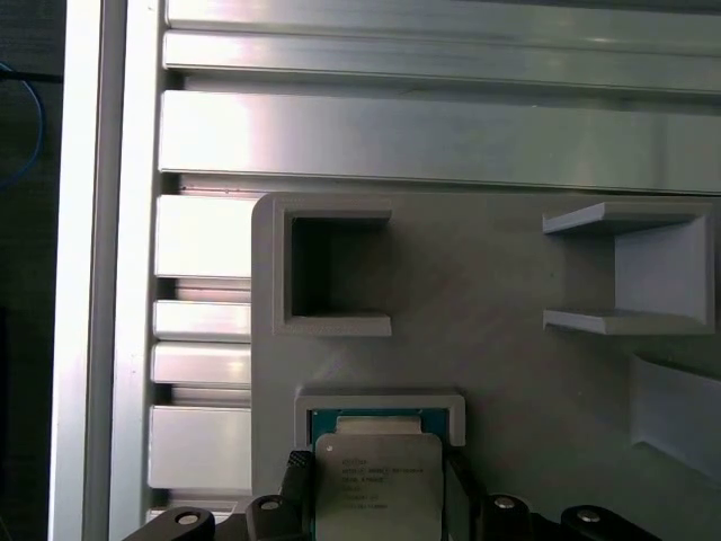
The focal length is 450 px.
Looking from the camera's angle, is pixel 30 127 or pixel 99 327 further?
pixel 30 127

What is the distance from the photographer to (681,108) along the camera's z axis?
17.4cm

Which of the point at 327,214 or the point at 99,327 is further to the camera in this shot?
the point at 99,327

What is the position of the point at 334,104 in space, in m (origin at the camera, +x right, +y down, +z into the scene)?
(-0.010, -0.065, 0.169)

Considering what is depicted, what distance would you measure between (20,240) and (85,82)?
3.540ft

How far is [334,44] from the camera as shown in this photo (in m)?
0.169

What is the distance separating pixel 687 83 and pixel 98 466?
0.893ft

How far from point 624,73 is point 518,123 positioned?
0.047 metres

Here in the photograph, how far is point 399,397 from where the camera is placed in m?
0.156

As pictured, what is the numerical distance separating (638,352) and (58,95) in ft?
4.088

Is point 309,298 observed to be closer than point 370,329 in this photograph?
No

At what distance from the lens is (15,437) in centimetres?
100.4

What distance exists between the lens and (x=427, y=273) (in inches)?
6.46

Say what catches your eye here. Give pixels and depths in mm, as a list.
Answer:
- grey fixture plate [507, 306]: 165 mm

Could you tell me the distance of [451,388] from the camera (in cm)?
16.4

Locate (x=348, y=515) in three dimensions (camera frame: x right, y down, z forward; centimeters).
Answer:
(-0.4, 7.6, 14.0)

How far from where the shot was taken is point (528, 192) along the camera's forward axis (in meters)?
0.173

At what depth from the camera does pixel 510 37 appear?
0.171 meters
